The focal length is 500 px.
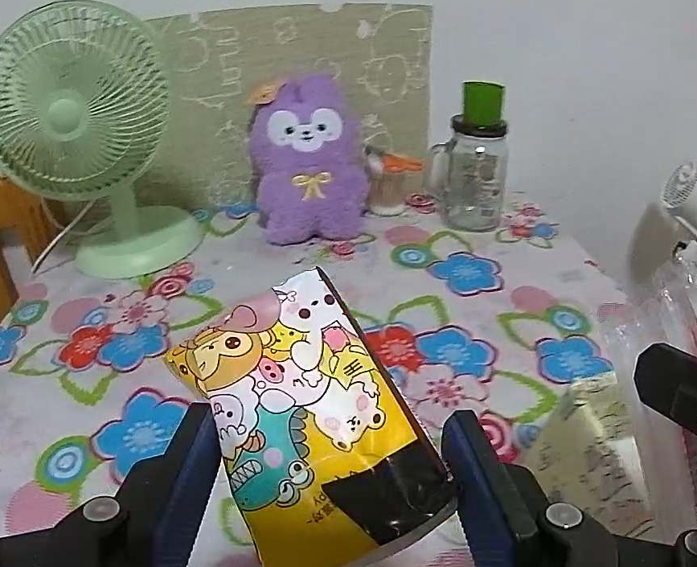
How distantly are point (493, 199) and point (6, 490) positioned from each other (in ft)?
1.977

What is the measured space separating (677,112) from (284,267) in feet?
2.452

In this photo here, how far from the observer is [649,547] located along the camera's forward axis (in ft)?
0.220

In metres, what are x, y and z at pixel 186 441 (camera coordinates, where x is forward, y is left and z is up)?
(0.098, 0.034, -0.034)

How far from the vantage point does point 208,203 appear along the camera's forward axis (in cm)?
70.8

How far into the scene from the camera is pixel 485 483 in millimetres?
89

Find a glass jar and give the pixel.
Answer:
[477, 172]

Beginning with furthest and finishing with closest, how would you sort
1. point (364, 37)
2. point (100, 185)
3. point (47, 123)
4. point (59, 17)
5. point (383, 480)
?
point (364, 37), point (100, 185), point (47, 123), point (59, 17), point (383, 480)

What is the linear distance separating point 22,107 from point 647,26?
0.883m

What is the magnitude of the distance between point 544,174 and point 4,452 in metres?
0.808

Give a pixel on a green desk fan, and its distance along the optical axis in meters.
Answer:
(75, 128), 0.401 meters

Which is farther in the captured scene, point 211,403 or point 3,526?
point 3,526

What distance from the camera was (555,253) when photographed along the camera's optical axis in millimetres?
578

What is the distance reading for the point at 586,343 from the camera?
433 mm

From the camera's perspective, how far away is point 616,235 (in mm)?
835

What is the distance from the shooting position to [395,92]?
661 millimetres

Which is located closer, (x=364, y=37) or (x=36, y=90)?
(x=36, y=90)

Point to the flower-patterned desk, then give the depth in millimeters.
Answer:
[485,273], 540 millimeters

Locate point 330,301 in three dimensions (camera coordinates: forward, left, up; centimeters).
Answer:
(13.0, 0.5, -0.5)

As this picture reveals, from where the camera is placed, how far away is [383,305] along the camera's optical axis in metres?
0.489
